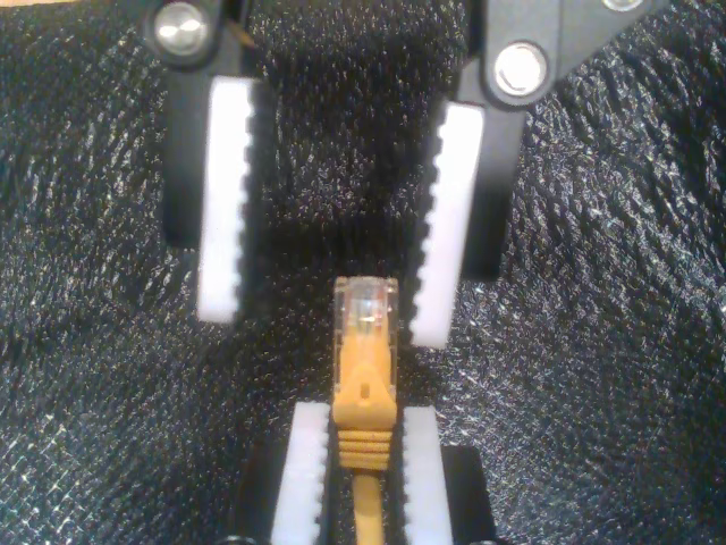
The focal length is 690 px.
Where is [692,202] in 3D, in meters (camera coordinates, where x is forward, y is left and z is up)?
(0.412, -0.190, 0.040)

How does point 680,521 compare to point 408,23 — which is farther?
point 408,23

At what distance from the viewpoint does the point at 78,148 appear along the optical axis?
416 millimetres

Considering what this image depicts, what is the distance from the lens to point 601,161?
16.30 inches

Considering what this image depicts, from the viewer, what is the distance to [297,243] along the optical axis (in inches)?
16.11

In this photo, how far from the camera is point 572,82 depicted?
0.420m

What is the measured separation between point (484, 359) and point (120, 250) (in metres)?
0.223

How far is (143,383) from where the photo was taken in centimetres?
39.9

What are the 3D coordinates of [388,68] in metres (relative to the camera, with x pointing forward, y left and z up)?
(0.421, -0.010, 0.123)

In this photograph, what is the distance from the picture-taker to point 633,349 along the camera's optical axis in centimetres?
40.1

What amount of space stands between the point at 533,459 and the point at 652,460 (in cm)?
6.7

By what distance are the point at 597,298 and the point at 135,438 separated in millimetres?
277

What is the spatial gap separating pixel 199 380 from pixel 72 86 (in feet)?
0.637

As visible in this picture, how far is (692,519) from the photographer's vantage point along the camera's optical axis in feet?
1.262

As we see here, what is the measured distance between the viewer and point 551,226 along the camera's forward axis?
1.341 feet

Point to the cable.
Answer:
(363, 353)
